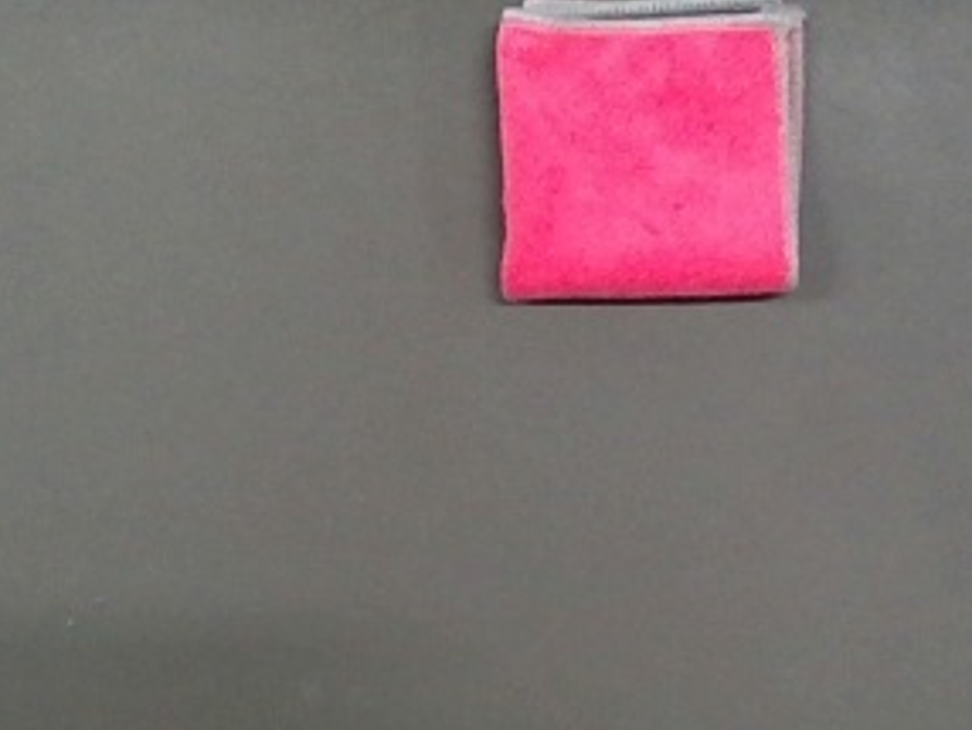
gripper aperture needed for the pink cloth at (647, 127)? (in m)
Approximately 0.118 meters
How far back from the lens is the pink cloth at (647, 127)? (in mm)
Approximately 531 millimeters
